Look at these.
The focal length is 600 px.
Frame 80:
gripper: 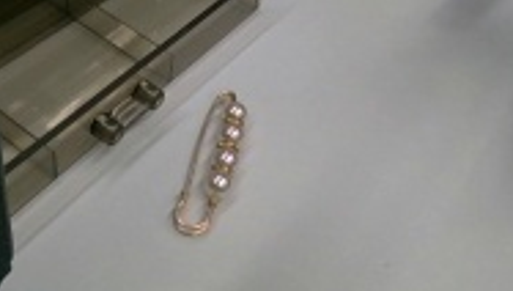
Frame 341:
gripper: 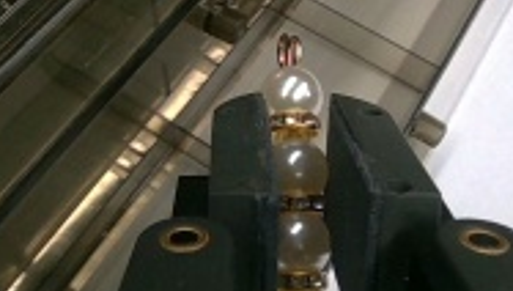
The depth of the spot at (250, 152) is 8.5 cm.
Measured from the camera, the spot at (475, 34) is 24.3 cm away.
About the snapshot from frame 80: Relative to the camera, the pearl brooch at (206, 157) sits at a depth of 25.7 cm.
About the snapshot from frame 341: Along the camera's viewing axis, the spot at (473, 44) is 24.0 cm out.
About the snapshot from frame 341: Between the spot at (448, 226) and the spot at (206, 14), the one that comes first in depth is the spot at (448, 226).
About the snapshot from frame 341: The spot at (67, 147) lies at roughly 13.9 cm from the camera.
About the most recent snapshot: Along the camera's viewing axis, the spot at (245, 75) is 22.8 cm out.
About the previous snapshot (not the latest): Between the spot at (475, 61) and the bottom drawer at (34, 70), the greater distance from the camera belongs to the spot at (475, 61).
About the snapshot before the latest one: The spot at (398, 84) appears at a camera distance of 30.6 cm.
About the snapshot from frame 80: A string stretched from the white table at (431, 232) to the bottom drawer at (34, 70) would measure 18.9 cm.
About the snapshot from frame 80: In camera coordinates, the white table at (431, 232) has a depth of 25.4 cm.
